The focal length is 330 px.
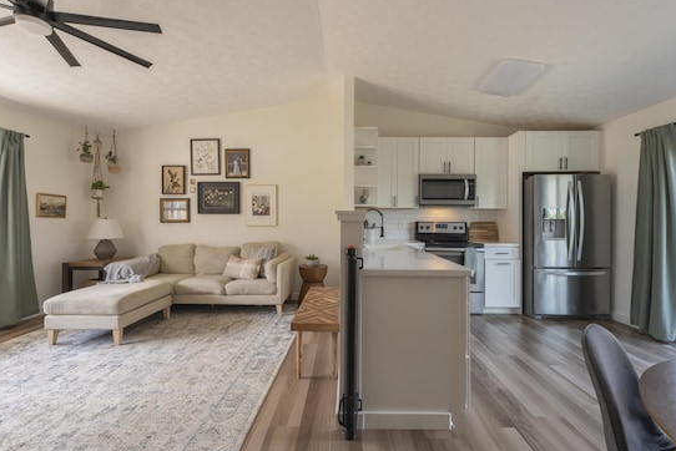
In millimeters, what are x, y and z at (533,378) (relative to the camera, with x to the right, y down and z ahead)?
(1472, 1147, 2438)

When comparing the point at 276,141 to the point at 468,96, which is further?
the point at 276,141

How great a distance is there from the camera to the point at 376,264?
2.02 m

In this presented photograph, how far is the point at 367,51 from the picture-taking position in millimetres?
3102

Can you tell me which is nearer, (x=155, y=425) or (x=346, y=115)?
(x=155, y=425)

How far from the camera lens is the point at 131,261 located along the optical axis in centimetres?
422

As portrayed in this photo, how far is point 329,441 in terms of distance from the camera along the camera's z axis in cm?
177

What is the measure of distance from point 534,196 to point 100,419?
4498 mm

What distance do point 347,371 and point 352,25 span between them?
2.61 metres

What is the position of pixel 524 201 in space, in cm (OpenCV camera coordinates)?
(240, -31, 414)

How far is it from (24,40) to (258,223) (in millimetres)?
2992

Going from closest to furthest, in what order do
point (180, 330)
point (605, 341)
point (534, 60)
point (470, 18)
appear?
point (605, 341) < point (470, 18) < point (534, 60) < point (180, 330)

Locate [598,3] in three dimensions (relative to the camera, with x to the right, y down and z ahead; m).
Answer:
(1.67, -1.43, 2.03)

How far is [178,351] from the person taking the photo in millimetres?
2983

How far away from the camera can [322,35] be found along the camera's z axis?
119 inches

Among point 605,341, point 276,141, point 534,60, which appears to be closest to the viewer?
point 605,341

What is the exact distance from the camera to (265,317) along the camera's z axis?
4047 millimetres

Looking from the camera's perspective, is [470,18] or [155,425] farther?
[470,18]

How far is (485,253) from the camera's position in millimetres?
4114

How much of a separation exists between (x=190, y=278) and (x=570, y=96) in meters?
4.91

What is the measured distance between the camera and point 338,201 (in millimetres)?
4861

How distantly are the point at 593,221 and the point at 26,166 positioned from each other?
673 cm

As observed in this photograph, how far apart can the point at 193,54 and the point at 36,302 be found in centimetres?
339
